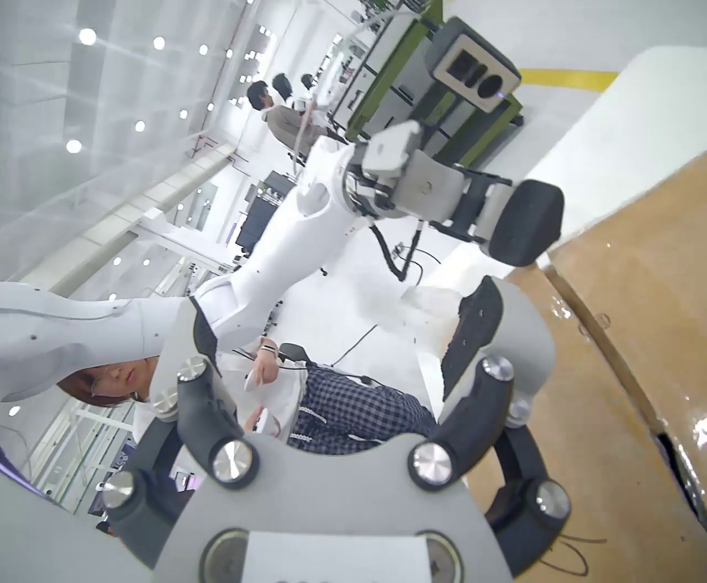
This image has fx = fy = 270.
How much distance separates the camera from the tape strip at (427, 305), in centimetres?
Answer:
53.4 cm or so.
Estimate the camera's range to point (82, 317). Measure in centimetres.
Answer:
Maybe 30.6 cm.
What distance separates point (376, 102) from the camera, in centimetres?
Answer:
I'd say 134.8 cm.
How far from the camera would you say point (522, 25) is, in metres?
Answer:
About 1.777 m from the camera.
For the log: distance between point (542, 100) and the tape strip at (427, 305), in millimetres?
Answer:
The distance is about 1637 mm.
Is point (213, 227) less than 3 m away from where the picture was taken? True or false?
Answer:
False
